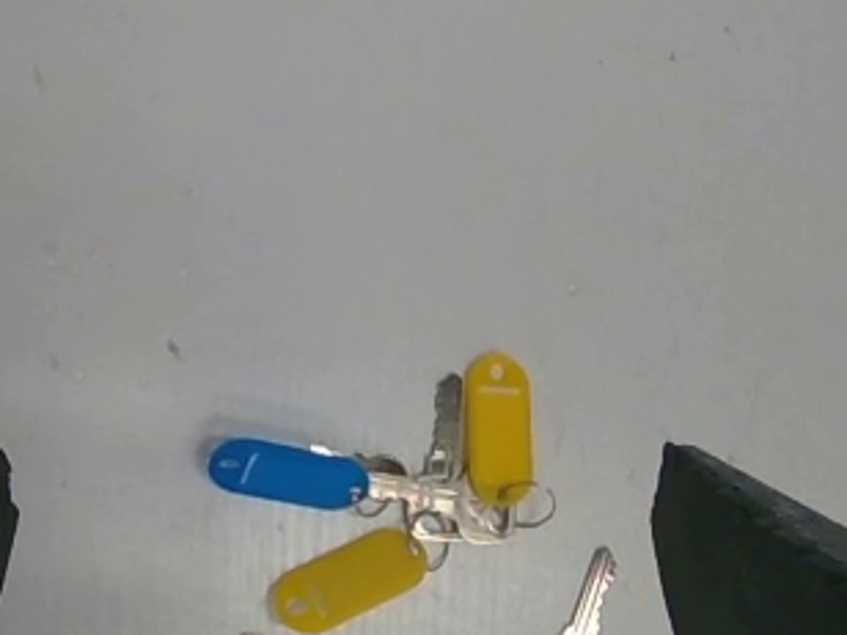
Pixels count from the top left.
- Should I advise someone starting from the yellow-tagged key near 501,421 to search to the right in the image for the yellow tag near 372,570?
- No
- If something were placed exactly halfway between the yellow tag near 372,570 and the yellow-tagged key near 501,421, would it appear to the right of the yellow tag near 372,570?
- Yes
